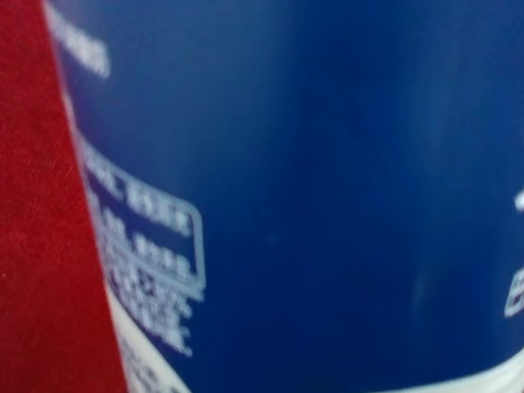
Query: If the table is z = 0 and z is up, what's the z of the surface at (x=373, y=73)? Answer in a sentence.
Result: Its height is 13.3 in.
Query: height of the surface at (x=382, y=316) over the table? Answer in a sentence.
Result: Its height is 12.7 in.
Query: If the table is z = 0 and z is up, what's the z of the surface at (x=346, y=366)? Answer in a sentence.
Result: It's 12.6 in up.
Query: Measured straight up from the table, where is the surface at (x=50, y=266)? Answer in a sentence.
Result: Its height is 0.0 in.
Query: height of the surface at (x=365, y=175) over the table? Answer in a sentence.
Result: Its height is 13.1 in.
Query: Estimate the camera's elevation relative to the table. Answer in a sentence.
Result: It's 15.0 in up.
